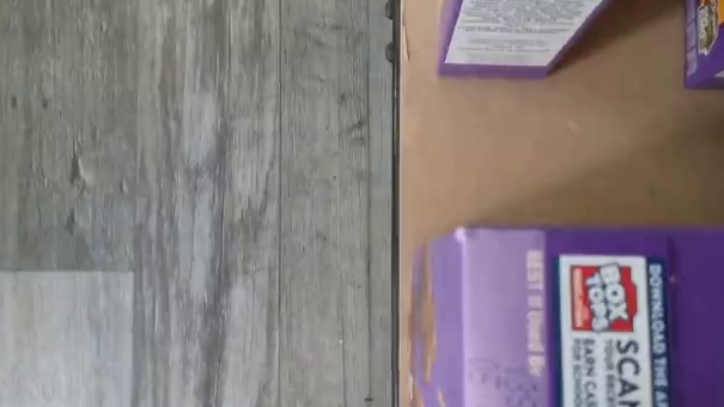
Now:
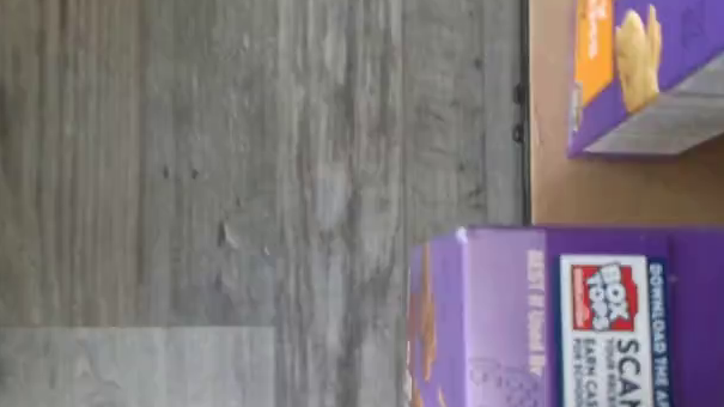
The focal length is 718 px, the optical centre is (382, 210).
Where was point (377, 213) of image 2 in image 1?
[250, 147]
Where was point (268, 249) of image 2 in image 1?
[127, 186]
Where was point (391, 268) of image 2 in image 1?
[264, 207]
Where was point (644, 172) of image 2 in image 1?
[520, 91]
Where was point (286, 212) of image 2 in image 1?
[148, 145]
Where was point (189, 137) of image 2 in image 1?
[40, 61]
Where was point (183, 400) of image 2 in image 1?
[31, 351]
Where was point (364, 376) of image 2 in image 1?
[232, 325]
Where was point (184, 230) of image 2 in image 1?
[34, 165]
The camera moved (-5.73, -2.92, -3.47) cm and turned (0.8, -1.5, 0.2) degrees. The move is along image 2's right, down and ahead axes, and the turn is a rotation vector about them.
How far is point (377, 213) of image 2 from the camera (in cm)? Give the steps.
Same point in image 1: (250, 147)
Lens distortion: small
Without the rotation = (250, 147) rotated by (-0.8, 1.5, -0.2) degrees = (269, 158)
Parallax in x = 269 - 377 = -108 px
Pixels from centre = 269 - 382 = -113 px
Depth = (focal length * move right - pixels from centre * move ahead) / parallax = (718 * (-5.73) - (-113) * (-3.47)) / (-108) = (-4114.14 - 392.11) / (-108) = -4506.25 / (-108) = 41.7 cm
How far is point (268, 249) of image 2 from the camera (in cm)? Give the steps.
Same point in image 1: (127, 186)
Lens distortion: small
Without the rotation = (127, 186) rotated by (-0.8, 1.5, -0.2) degrees = (148, 197)
Parallax in x = 148 - 268 = -120 px
Pixels from centre = 148 - 382 = -234 px
Depth = (focal length * move right - pixels from centre * move ahead) / parallax = (718 * (-5.73) - (-234) * (-3.47)) / (-120) = (-4114.14 - 811.98) / (-120) = -4926.12 / (-120) = 41.1 cm
